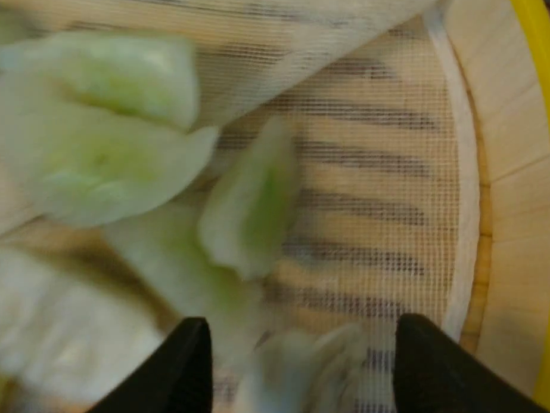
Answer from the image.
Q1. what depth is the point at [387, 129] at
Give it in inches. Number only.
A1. 6.4

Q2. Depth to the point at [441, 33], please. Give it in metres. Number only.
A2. 0.163

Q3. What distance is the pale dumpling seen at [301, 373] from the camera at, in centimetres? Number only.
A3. 14.3

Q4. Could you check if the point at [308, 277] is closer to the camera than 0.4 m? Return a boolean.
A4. True

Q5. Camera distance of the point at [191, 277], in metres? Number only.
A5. 0.142

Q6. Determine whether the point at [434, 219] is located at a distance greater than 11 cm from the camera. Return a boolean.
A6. True

